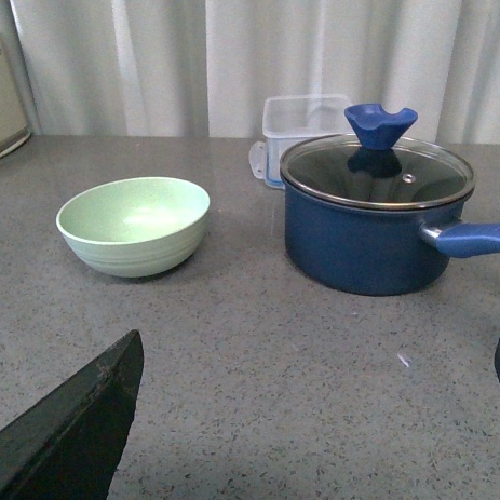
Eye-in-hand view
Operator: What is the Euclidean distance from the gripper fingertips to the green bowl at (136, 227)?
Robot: Something like 37.1 centimeters.
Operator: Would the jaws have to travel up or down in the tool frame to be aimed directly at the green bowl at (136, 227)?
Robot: It's down.
